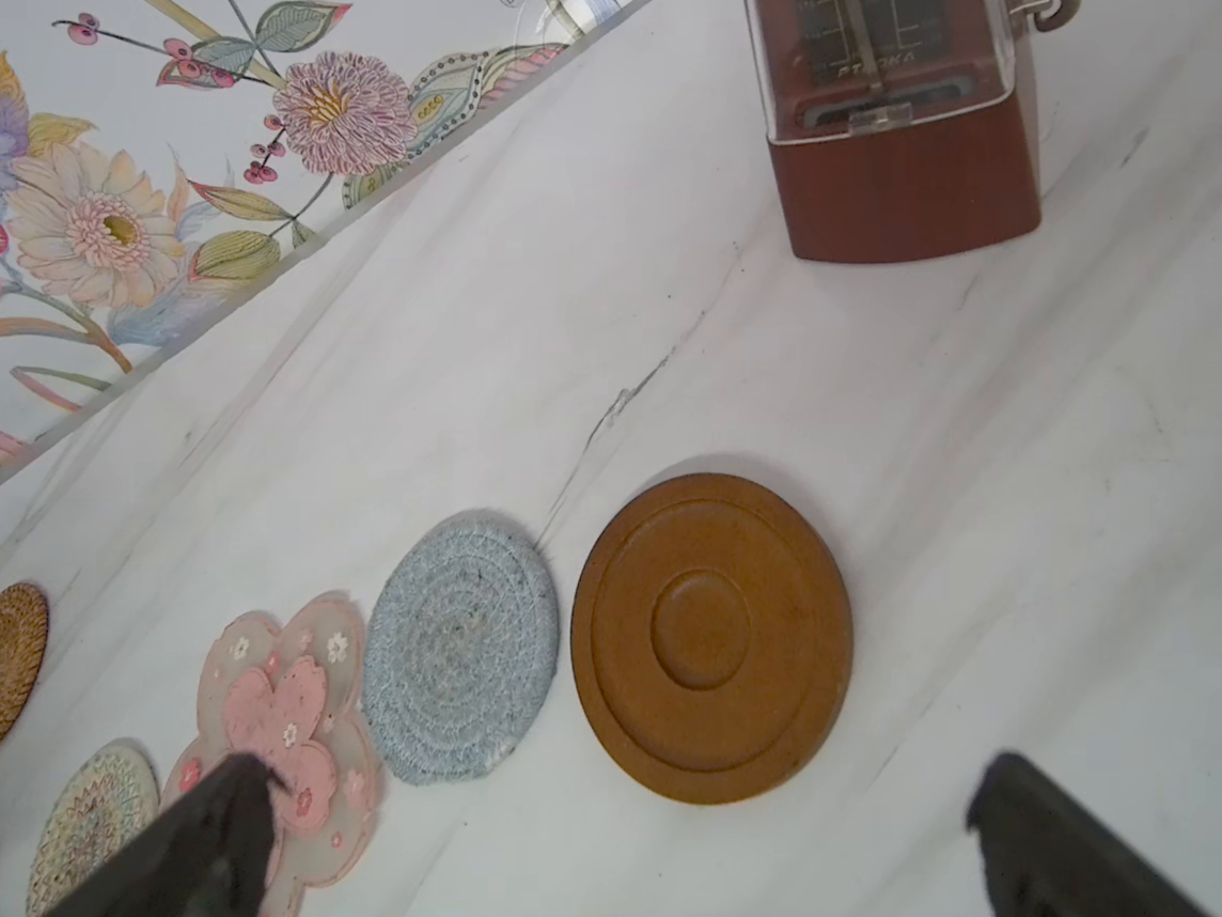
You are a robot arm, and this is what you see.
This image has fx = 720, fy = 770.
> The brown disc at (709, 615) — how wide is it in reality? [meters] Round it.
~0.11m
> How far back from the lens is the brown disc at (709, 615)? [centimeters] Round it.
~27cm
